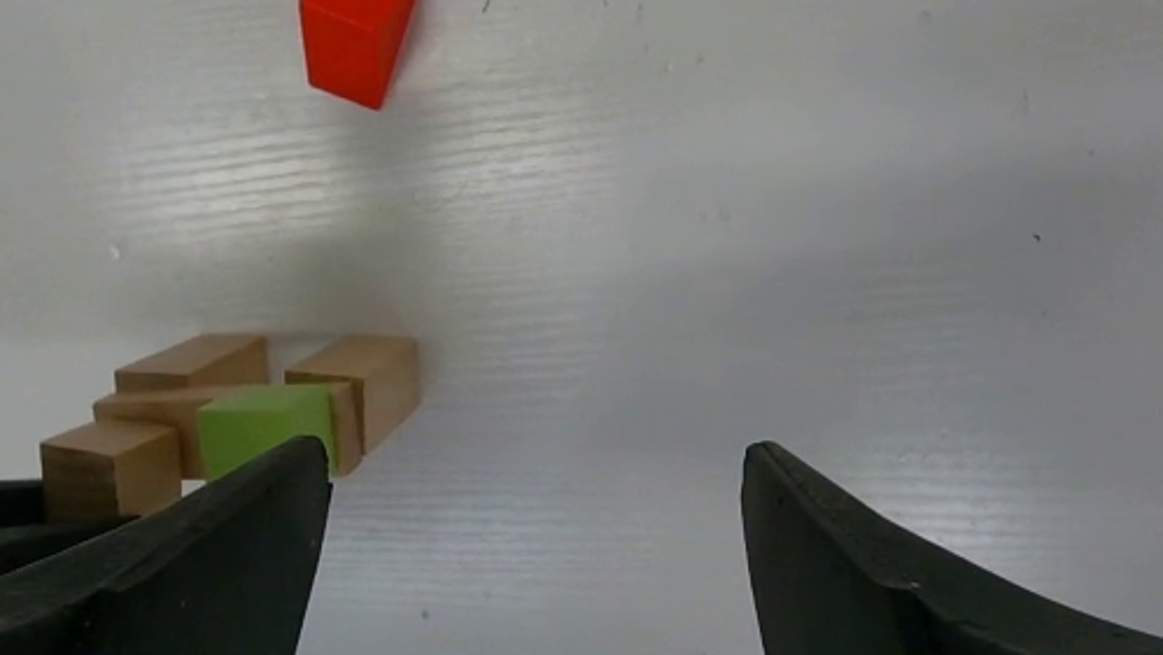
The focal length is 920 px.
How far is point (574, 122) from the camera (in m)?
0.283
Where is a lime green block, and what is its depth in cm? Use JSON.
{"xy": [257, 418], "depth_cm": 22.5}
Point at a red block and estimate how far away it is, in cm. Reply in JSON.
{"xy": [355, 5], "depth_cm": 26.4}
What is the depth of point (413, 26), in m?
0.283
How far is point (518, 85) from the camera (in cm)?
28.3
